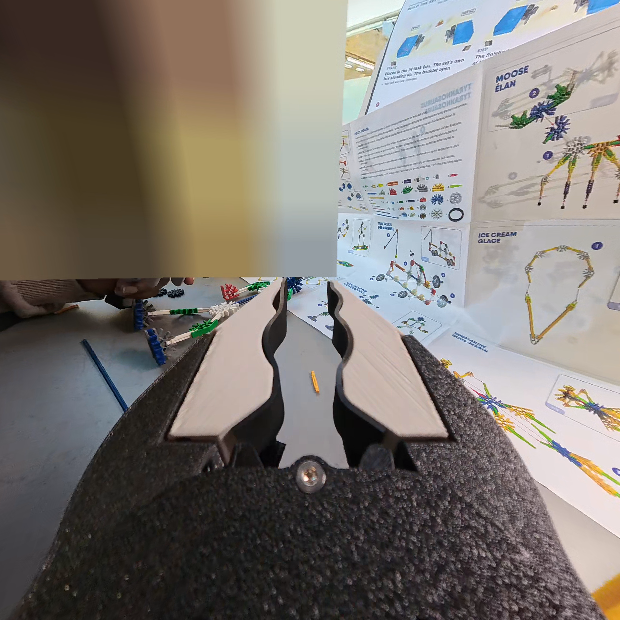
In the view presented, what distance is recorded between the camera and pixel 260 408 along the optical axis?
6.9 cm

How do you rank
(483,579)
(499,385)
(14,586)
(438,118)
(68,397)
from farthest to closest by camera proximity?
(438,118)
(499,385)
(68,397)
(14,586)
(483,579)

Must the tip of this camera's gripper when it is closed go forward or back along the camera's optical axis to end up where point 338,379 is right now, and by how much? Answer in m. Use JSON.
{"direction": "back", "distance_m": 0.074}

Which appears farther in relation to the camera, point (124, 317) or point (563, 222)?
point (124, 317)

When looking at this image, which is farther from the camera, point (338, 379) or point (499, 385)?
point (499, 385)

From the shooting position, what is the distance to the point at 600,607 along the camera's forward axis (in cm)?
11.9

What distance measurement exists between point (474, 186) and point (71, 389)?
44.9cm

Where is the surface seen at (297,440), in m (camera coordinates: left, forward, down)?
(0.009, 0.202, 0.101)

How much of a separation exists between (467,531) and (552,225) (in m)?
0.317

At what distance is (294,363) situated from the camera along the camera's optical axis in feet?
0.901

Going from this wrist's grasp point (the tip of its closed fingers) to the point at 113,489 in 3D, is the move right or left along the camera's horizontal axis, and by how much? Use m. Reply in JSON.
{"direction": "left", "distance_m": 0.040}

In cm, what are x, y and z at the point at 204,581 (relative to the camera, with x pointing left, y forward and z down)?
(1.6, 3.9, 4.1)

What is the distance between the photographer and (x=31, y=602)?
4.0 centimetres

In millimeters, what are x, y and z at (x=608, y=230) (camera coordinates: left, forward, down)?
(-258, 224, -69)

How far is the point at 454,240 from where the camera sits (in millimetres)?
327

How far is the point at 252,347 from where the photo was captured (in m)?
0.090

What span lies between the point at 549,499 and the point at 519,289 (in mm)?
201

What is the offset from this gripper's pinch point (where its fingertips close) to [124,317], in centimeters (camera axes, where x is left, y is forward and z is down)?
(23.9, 18.3, 2.4)

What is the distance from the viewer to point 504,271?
295mm

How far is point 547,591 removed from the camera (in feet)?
0.129

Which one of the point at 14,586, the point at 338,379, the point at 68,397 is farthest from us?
the point at 68,397

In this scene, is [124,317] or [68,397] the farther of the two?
[124,317]

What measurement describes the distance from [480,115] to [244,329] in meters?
0.316

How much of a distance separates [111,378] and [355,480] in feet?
0.923

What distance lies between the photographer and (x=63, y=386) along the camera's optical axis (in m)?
0.237

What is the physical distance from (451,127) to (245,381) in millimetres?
344

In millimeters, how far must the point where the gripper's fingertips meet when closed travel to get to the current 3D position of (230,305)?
217
